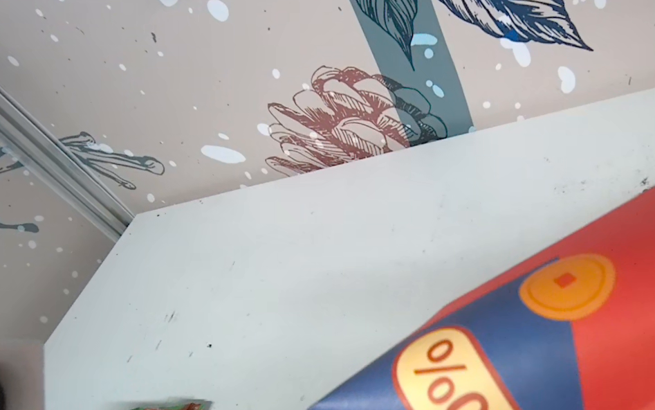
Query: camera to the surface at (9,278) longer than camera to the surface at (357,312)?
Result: Yes.
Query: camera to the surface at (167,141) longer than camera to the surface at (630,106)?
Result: Yes.
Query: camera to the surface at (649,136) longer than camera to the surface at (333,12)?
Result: No.
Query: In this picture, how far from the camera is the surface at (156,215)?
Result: Approx. 83cm.
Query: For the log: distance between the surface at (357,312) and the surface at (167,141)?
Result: Approx. 44cm.
